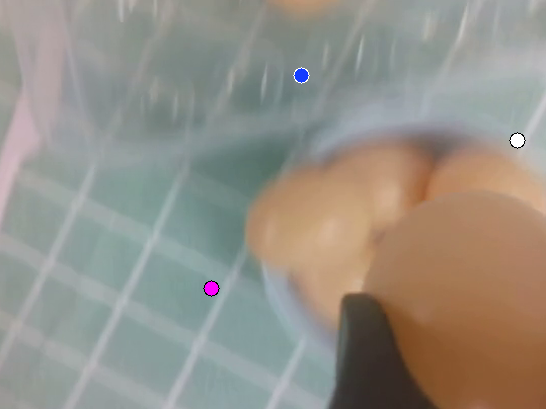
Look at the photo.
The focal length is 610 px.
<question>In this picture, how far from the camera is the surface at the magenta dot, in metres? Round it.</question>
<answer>Depth: 0.31 m.</answer>
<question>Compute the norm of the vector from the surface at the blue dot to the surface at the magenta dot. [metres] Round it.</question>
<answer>I'd say 0.12 m.</answer>
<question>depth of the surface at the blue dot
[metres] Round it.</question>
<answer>Estimated at 0.31 m.</answer>
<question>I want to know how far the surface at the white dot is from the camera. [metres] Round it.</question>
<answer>Its depth is about 0.29 m.</answer>
